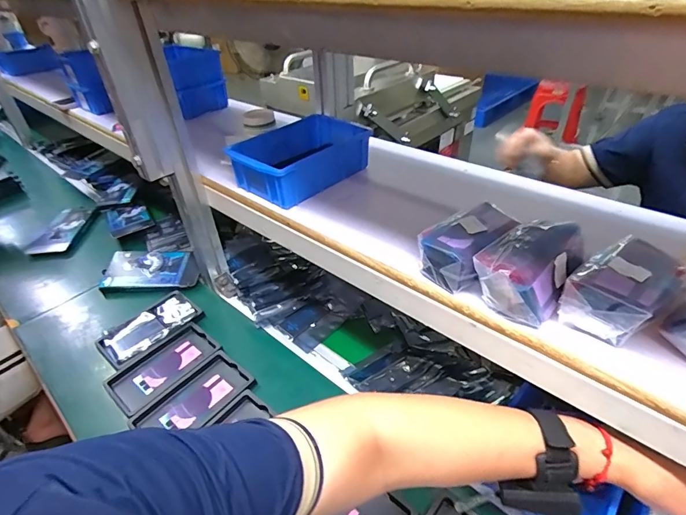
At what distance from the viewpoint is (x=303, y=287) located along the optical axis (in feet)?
2.406

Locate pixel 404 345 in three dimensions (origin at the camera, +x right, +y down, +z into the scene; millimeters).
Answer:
(99, 141, 639)

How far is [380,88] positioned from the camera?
1363 millimetres

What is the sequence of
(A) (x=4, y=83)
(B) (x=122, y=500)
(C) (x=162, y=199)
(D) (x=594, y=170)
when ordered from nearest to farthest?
(B) (x=122, y=500), (D) (x=594, y=170), (C) (x=162, y=199), (A) (x=4, y=83)

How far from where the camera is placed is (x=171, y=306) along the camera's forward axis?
0.720 metres

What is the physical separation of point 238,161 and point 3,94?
4.204 feet

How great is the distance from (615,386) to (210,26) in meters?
0.555

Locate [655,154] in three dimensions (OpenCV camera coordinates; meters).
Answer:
(0.641, -0.210, 0.817)

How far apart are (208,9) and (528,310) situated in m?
0.437

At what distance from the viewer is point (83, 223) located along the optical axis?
0.925 m

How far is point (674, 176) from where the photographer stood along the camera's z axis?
2.633ft

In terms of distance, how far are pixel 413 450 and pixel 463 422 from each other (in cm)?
4.8

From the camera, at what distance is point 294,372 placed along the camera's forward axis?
0.606 metres

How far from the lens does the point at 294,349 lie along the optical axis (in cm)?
64.7

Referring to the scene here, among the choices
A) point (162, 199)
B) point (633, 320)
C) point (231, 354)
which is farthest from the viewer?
point (162, 199)

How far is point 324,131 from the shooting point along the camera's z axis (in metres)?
0.693

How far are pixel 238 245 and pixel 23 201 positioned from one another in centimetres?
68.8

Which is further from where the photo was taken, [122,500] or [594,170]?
[594,170]

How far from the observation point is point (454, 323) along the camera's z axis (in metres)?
0.409

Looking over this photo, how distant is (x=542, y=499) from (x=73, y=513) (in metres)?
0.377

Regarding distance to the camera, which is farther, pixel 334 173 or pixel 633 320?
pixel 334 173

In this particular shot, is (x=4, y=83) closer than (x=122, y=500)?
No

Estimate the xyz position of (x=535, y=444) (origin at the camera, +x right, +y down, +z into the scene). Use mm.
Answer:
(164, 159, 339)
